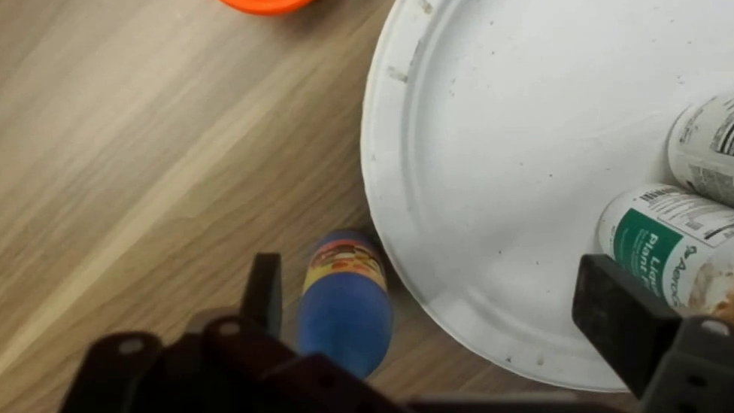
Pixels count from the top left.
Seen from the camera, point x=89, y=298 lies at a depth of 9.7 inches.
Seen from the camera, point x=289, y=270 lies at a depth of 9.7 inches.
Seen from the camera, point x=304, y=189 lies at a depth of 9.3 inches.
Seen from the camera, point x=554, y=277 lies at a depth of 9.7 inches.
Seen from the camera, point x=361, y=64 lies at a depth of 8.8 inches.
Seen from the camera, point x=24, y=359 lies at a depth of 10.0 inches.
